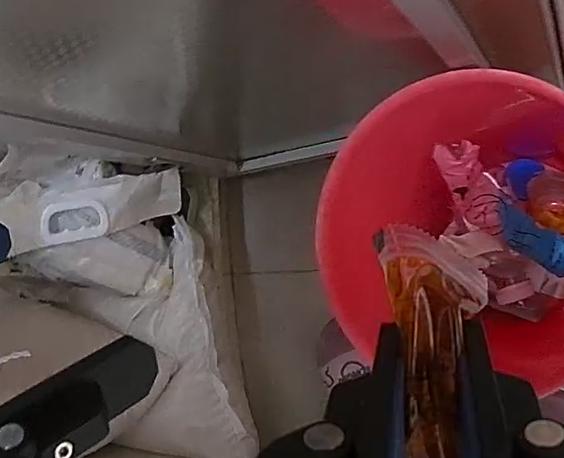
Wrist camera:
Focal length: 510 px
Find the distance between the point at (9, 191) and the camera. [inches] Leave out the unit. 17.7
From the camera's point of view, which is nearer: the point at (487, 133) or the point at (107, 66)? point at (107, 66)
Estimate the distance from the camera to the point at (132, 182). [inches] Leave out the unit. 19.8
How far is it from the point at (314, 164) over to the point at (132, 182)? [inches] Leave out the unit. 8.7
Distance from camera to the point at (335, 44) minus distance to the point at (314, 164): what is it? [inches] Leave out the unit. -12.5
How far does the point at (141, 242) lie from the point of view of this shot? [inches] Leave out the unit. 21.2
